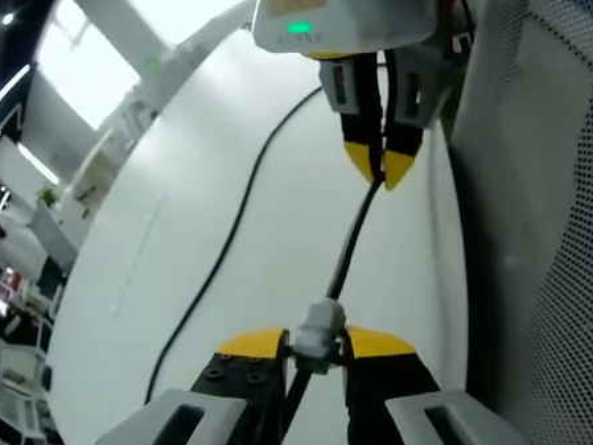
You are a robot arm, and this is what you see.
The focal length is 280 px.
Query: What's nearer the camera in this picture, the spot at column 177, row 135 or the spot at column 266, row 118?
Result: the spot at column 266, row 118
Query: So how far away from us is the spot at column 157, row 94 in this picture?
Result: 130.6 cm
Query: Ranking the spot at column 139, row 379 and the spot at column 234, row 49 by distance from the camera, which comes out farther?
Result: the spot at column 234, row 49
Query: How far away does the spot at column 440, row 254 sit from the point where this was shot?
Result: 22.0 cm
